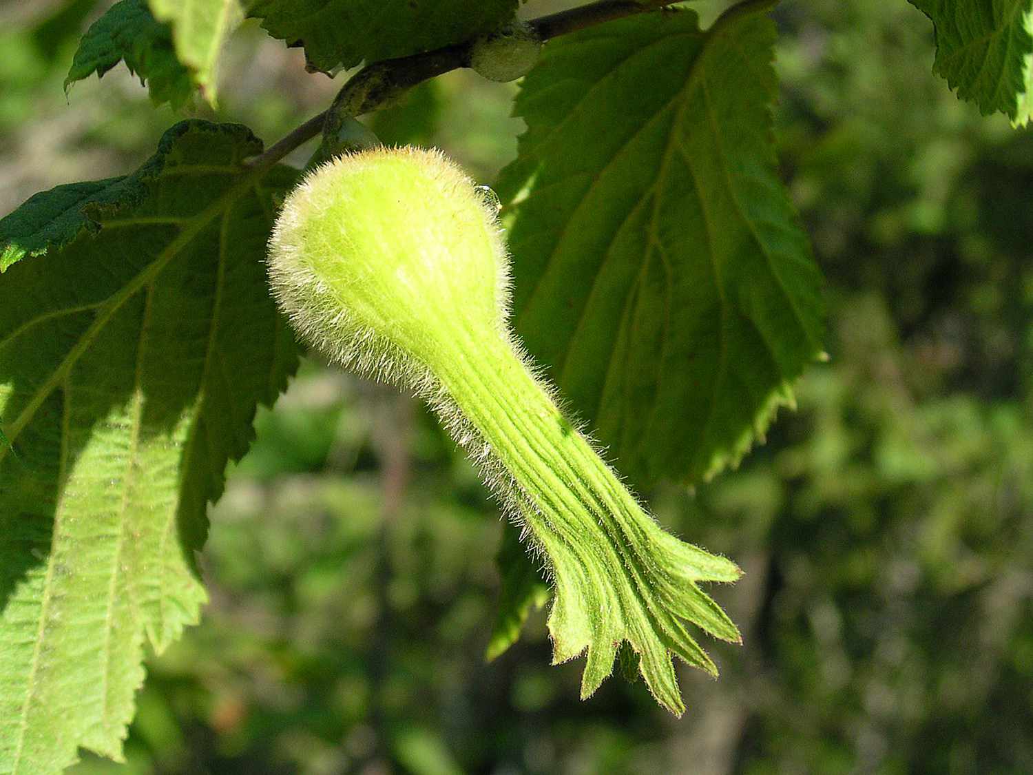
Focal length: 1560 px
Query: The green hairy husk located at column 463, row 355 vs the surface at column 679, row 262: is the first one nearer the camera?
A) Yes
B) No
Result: A
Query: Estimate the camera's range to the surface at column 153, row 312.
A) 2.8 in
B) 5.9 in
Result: B
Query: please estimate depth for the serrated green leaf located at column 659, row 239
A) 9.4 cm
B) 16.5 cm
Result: B
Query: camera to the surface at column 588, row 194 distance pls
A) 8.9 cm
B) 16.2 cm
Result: B
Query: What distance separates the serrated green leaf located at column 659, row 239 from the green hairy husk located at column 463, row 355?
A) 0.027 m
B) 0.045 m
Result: B
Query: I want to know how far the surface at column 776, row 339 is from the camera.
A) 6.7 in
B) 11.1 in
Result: A
